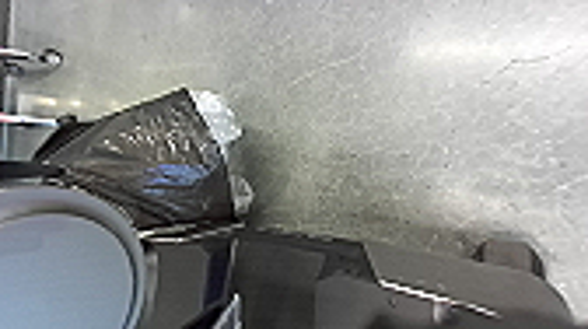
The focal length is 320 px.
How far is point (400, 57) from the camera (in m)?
0.589
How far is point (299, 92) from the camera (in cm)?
70.4
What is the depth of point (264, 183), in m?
0.754
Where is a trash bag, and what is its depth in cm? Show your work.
Pixel: (138, 155)
Opposite edges: (117, 115), (149, 226)
Span in the image = √((149 - 117)² + (226 - 115)²) = 116 px
Real span ≈ 20.5 cm
Depth = focal length · real span / span in the image = 320 · 20.5 / 116 = 56.6 cm
